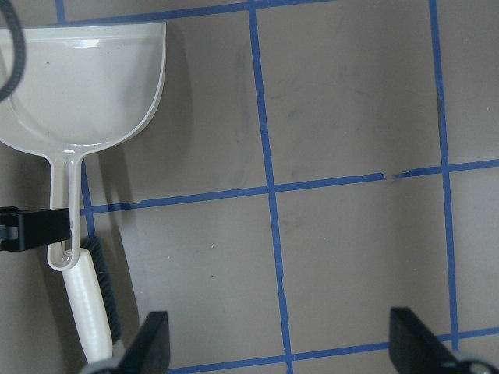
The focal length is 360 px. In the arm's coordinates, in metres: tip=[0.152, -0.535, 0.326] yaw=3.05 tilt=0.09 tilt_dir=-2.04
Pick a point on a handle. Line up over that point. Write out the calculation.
Handle: pixel (80, 278)
Going straight down, the gripper lands at: (254, 226)
Error right in the picture ≈ -0.211 m
Error up in the picture ≈ -0.051 m
Picture right, in the arm's axes = (cos(yaw), sin(yaw)) = (cos(3.05), sin(3.05)) = (-0.996, 0.091)
Picture up, in the arm's axes = (-sin(yaw), cos(yaw)) = (-0.091, -0.996)
Move = error right × picture right + error up × picture up = -0.211 × (-0.996, 0.091) + (-0.051) × (-0.091, -0.996) = (0.215, 0.032) m
New position = tip + move = (0.152, -0.535) + (0.215, 0.032) = (0.367, -0.503) m
Length of the move = √(0.215² + 0.032²) = 0.217 m
Already lined up (within 0.02 m)? 0.217 ≥ 0.02, so no
